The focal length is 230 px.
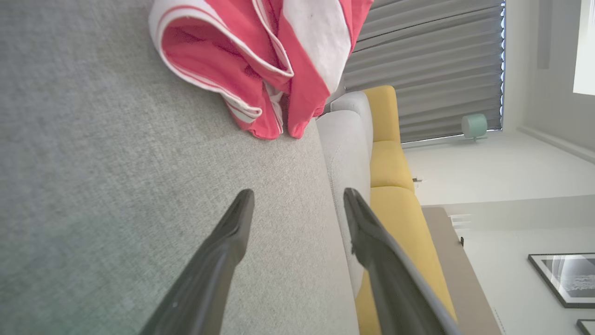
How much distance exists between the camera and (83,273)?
84 millimetres

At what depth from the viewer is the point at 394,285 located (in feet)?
0.208

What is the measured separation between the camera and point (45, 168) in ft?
0.254

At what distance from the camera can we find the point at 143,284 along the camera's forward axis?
0.323ft

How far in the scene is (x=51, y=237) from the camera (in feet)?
0.253

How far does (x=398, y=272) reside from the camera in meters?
0.065

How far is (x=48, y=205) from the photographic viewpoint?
77 mm

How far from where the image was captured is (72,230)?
0.083 m
